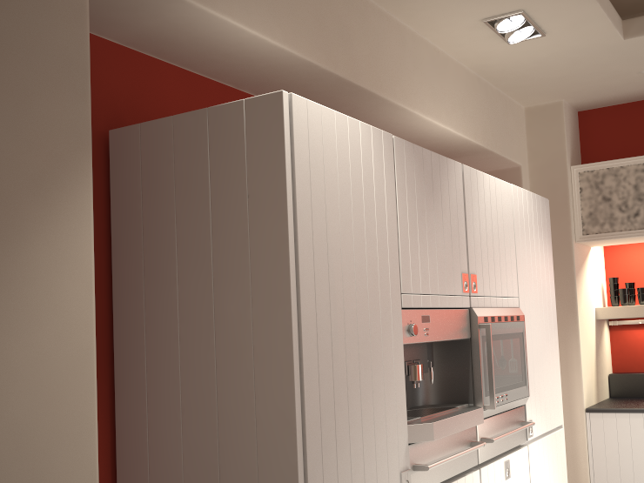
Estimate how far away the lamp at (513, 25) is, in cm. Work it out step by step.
Edge pixels: (483, 20), (544, 34)
Physical size: about 30.2 cm
Size in the image = sqrt((544 - 483)^2 + (34 - 20)^2) = 63 px
Focal length: about 770 px
Distance = focal length * physical size / size in the image = 770 * 30.2 / 63 = 369.1 cm
